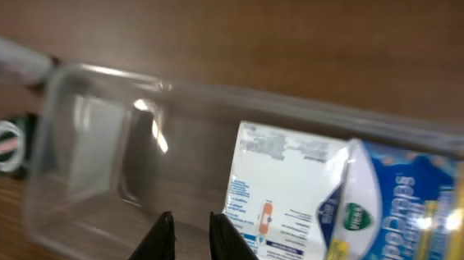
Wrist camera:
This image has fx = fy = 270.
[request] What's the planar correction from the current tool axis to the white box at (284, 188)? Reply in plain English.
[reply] It's 0.065 m to the right and 0.057 m down.
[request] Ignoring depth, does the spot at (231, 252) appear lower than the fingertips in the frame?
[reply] Yes.
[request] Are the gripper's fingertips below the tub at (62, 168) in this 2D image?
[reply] Yes.
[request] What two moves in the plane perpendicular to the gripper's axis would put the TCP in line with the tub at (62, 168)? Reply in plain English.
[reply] The in-plane displacement from the gripper axis to the tub at (62, 168) amounts to 0.159 m to the left and 0.100 m down.
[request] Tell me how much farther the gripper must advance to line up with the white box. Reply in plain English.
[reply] 0.095 m from the fingertips.
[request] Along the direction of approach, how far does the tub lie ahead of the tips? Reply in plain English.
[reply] That'd be 0.184 m.
